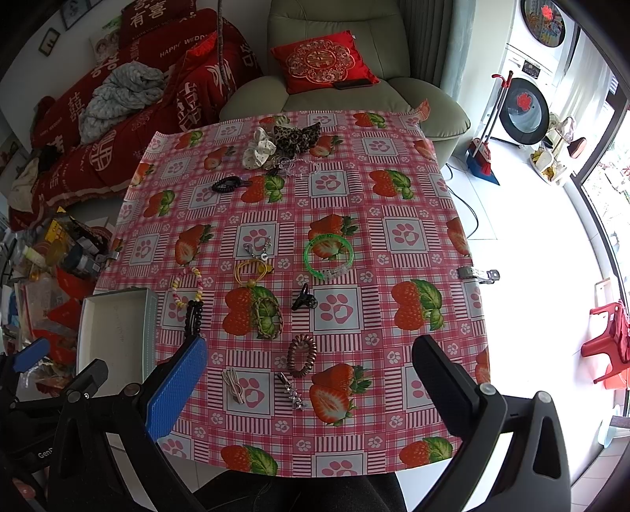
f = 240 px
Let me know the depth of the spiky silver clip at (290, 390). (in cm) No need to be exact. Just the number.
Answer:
29
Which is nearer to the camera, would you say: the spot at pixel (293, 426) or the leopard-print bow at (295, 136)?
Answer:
spot at pixel (293, 426)
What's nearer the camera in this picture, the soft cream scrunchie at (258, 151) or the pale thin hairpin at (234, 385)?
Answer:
pale thin hairpin
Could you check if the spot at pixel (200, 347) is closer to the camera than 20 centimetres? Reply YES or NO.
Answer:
YES
